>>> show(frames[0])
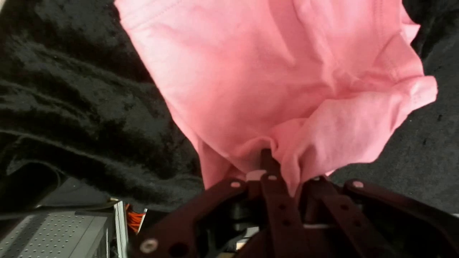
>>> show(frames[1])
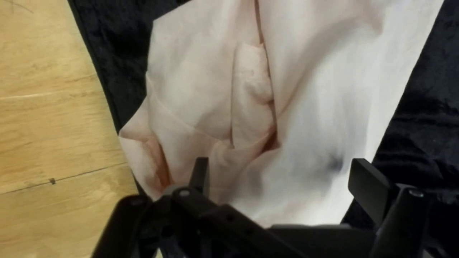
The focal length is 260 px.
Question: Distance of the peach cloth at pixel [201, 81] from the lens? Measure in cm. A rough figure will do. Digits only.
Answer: 17

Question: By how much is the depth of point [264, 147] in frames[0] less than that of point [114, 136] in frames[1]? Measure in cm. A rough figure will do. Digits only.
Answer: 4

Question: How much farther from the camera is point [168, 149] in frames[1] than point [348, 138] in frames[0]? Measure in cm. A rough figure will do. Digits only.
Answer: 3

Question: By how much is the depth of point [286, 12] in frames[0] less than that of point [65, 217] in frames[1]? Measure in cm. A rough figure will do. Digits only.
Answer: 4

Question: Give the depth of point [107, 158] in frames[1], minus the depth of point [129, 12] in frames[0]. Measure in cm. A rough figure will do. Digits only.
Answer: 4

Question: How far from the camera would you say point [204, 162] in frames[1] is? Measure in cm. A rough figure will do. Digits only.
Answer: 15

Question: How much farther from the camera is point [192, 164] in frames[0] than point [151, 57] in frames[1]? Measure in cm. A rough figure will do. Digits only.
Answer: 6

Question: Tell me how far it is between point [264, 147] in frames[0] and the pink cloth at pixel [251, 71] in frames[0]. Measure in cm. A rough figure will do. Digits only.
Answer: 5

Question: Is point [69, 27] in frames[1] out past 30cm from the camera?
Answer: Nope.

